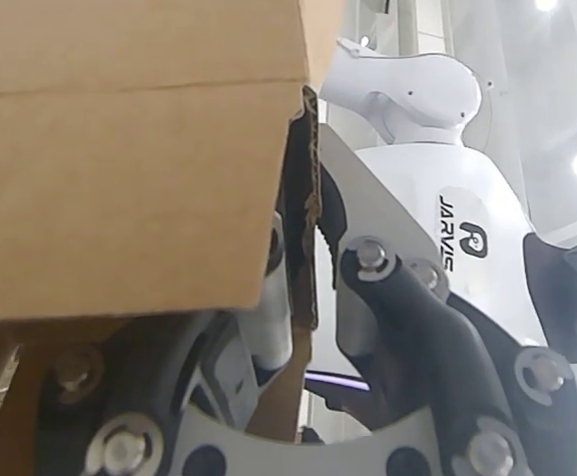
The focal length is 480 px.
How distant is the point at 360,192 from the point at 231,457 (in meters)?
0.06

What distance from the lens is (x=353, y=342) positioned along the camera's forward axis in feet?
0.31

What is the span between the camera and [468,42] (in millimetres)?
5306

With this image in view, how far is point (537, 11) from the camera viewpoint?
4.59 m

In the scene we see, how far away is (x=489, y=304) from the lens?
0.44 metres

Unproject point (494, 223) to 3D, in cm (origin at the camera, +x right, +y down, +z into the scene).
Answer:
(20.0, -1.2, 46.3)

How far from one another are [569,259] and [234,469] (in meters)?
0.57

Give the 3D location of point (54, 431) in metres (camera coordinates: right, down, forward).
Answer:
(-0.032, 0.026, 0.073)

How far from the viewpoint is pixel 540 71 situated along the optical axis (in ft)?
15.16

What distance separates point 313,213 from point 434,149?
0.43m

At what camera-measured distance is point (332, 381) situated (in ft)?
1.56

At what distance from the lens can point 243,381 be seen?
9.4 cm

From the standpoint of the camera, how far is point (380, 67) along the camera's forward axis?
0.55m

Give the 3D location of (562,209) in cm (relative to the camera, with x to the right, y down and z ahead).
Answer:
(265.6, -24.5, 454.0)

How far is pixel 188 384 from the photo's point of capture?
75 millimetres

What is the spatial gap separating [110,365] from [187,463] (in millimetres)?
19

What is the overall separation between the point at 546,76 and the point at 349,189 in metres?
5.43
